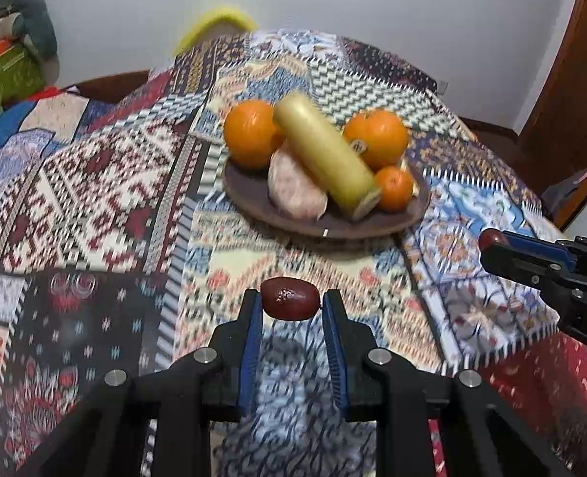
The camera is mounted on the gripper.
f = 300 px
* **estimated depth of the point at 460,101:** 61.9 inches
* **the point at 358,208 to the point at 122,300 depth separation:** 2.0 inches
* **farther of the point at 169,278 and the point at 424,113:** the point at 424,113
* **nearest to cam (the point at 414,95|the point at 323,139):** the point at 323,139
* **line length the point at 460,101 to the point at 169,278:** 79.4 inches
* **true distance the point at 358,208 to the point at 414,95:** 17.4 inches
